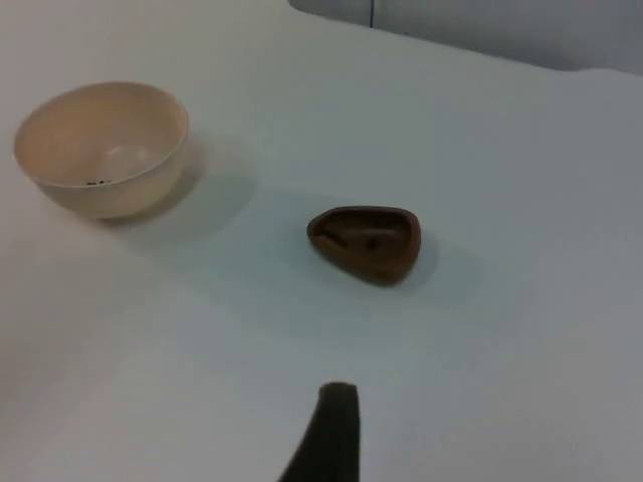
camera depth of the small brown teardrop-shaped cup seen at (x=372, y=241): 0.52 m
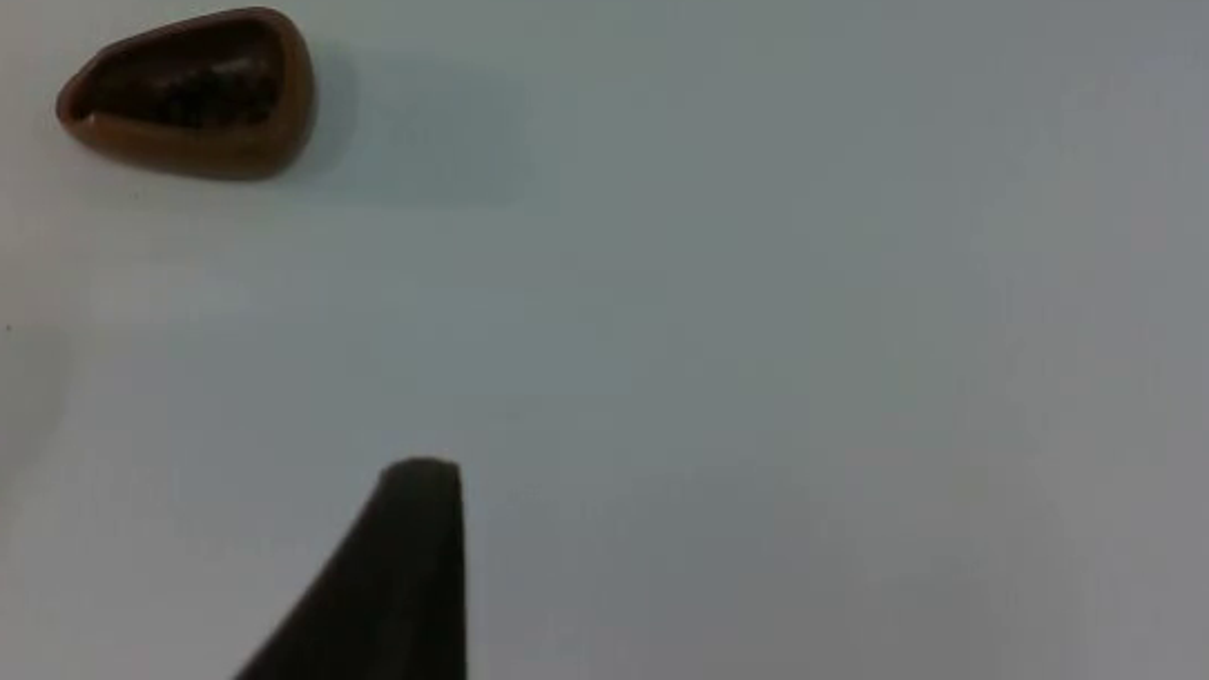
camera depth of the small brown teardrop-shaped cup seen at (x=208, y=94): 0.52 m
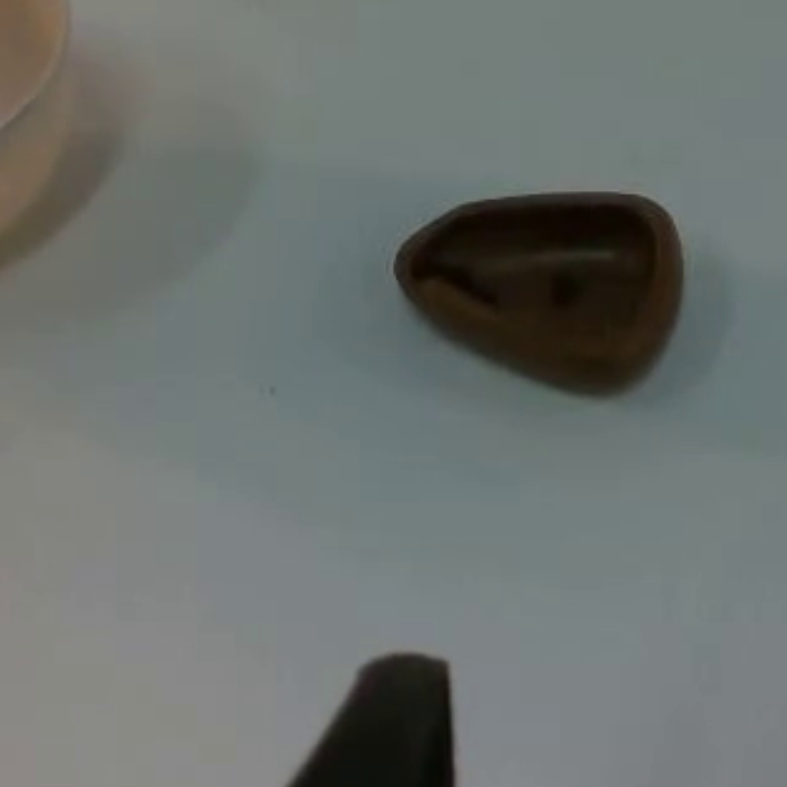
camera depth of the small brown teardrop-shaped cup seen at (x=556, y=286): 0.51 m
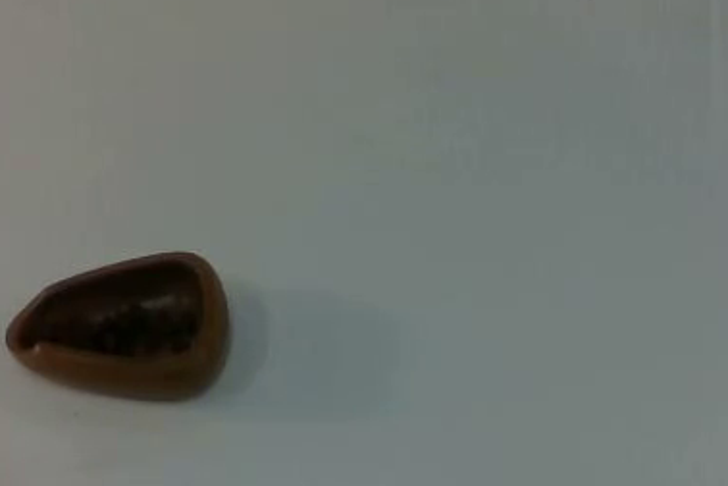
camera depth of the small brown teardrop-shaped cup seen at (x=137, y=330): 0.53 m
